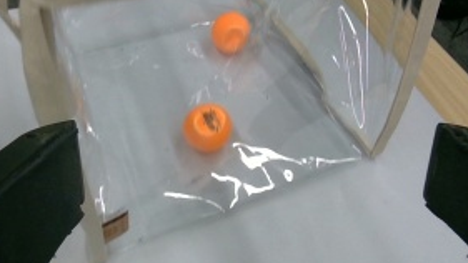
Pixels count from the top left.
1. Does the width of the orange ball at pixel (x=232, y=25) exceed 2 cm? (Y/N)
Y
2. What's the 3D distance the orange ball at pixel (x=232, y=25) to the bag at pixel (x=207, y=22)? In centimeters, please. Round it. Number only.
5
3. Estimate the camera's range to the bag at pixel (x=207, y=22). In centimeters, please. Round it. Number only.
40
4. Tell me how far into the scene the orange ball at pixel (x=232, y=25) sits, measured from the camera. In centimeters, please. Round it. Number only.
36
